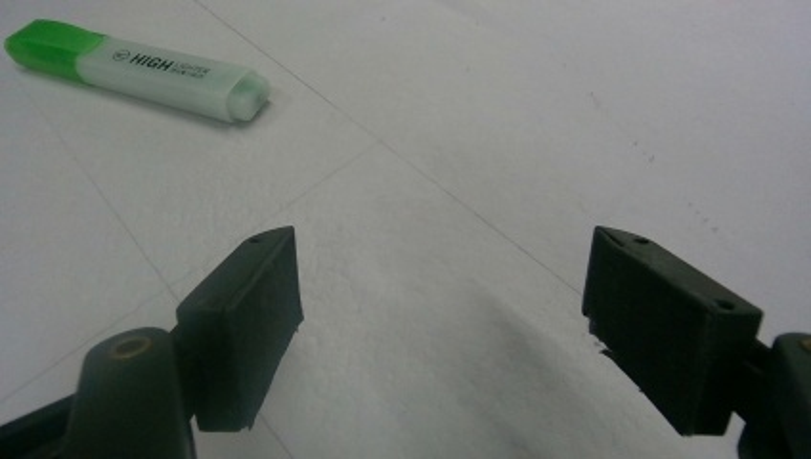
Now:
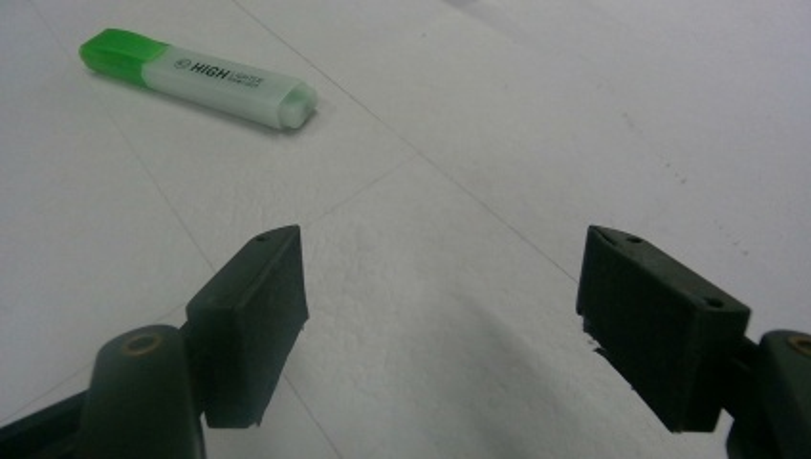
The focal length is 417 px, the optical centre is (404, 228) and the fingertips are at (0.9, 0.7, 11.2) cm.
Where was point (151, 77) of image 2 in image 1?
[87, 71]
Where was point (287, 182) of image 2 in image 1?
[240, 178]
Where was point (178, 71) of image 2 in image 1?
[117, 64]
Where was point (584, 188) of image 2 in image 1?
[551, 170]
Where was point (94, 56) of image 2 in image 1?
[23, 50]
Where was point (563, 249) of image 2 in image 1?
[532, 235]
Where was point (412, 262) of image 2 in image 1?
[374, 257]
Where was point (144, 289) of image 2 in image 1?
[83, 301]
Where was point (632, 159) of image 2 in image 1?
[599, 139]
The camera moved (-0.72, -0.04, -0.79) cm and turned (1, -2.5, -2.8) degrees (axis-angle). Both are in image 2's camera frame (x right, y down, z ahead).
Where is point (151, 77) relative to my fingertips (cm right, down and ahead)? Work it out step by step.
Match in image 1: (87, 71)
Lens distortion: small
Corrected for the turn = (87, 71) rotated by (-1, 2.5, 2.8) degrees = (124, 70)
Shift in x = 124 − 151 = -27 px
Pixels from centre = 124 − 404 = -280 px
Depth = (focal length × move right − pixels from centre × move ahead) ÷ shift = (417 × (-0.72) − (-280) × (-0.79)) ÷ (-27) = (-300.24 − 221.2) ÷ (-27) = -521.44 ÷ (-27) = 19.3 cm
Right of the camera = (x − centre x) × depth ÷ focal length = (151 − 404) × 19.3 ÷ 417 = -11.7 cm
Down from the camera = (y − centre y) × depth ÷ focal length = (77 − 228) × 19.3 ÷ 417 = -7.0 cm
From the fingertips = (right, down, depth) − fingertips = (-11.7, -7.0, 19.3) − (0.9, 0.7, 11.2) = (-12.6, -7.7, 8.1) cm
Between the fingers? no
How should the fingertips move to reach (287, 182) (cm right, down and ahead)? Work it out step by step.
Match in image 1: (240, 178)
Lens distortion: small
Corrected for the turn = (240, 178) rotated by (-1, 2.5, 2.8) degrees = (263, 179)
Shift in x = 263 − 287 = -24 px
Pixels from centre = 263 − 404 = -141 px
Depth = (focal length × move right − pixels from centre × move ahead) ÷ shift = (417 × (-0.72) − (-141) × (-0.79)) ÷ (-24) = (-300.24 − 111.39) ÷ (-24) = -411.63 ÷ (-24) = 17.2 cm
Right of the camera = (x − centre x) × depth ÷ focal length = (287 − 404) × 17.2 ÷ 417 = -4.8 cm
Down from the camera = (y − centre y) × depth ÷ focal length = (182 − 228) × 17.2 ÷ 417 = -1.9 cm
From the fingertips = (right, down, depth) − fingertips = (-4.8, -1.9, 17.2) − (0.9, 0.7, 11.2) = (-5.7, -2.6, 6.0) cm
Between the fingers? no
